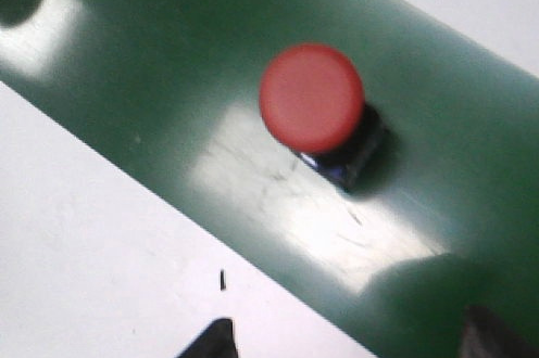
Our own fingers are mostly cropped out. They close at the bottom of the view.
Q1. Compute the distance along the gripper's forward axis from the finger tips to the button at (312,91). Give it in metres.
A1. 0.050m

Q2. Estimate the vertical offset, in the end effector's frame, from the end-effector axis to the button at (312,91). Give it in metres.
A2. Up 0.049m

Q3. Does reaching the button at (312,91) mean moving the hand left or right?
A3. Left

